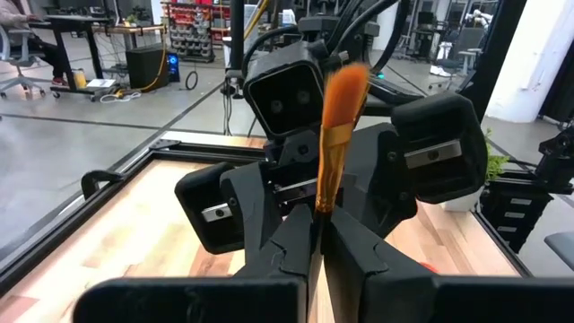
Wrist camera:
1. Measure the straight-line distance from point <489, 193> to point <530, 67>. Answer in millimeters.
Point <489, 193> and point <530, 67> are 3782 mm apart.
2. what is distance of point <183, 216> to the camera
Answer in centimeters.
Looking through the camera, point <183, 216> is about 53.8 cm away.
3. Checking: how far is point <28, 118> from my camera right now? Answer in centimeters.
In this image, the depth of point <28, 118> is roughly 326.3 cm.
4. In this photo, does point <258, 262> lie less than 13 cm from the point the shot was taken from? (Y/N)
Y.
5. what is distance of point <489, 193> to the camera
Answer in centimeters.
Point <489, 193> has a depth from the camera of 69.3 cm.
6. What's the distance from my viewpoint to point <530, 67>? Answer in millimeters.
Point <530, 67> sits 3388 mm from the camera.
